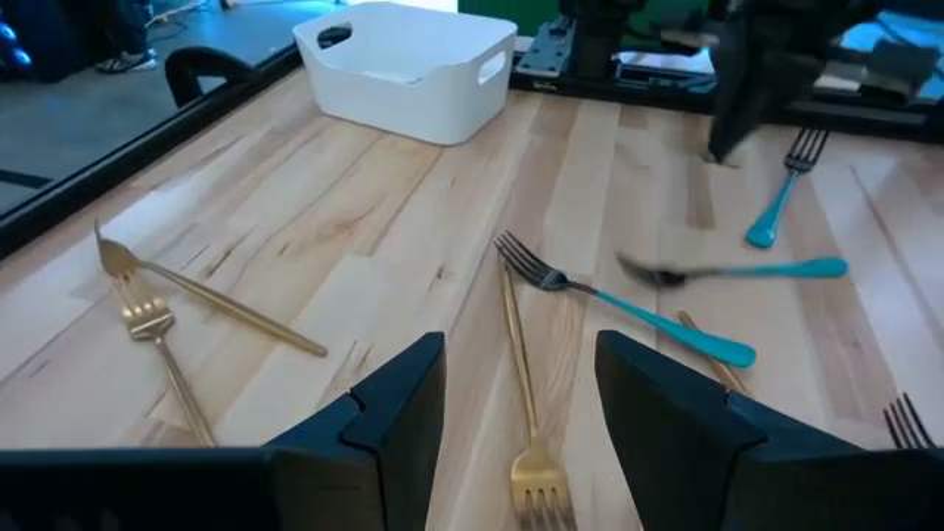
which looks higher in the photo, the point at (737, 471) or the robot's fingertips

the robot's fingertips

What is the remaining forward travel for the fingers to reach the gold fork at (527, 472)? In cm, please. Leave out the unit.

8.9

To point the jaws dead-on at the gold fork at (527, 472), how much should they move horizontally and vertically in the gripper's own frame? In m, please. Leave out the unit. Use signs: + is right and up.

0.014, -0.118

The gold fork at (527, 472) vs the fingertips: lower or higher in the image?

lower

